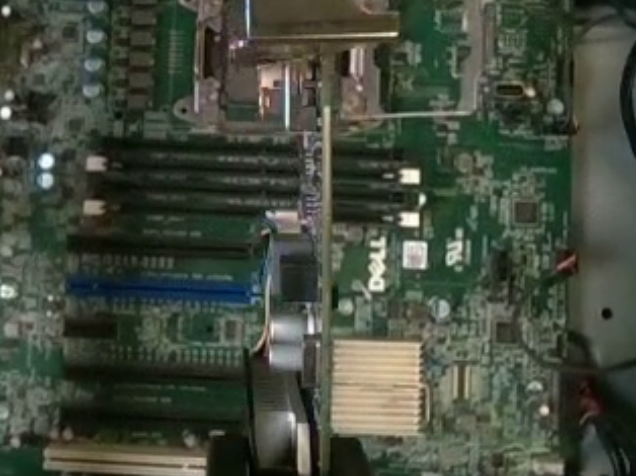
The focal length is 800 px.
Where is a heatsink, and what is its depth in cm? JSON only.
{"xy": [365, 385], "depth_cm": 38.1}
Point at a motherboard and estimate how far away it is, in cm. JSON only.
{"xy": [489, 148], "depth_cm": 39.0}
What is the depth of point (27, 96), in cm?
39.6
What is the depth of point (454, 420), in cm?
38.3
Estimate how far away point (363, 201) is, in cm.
38.9
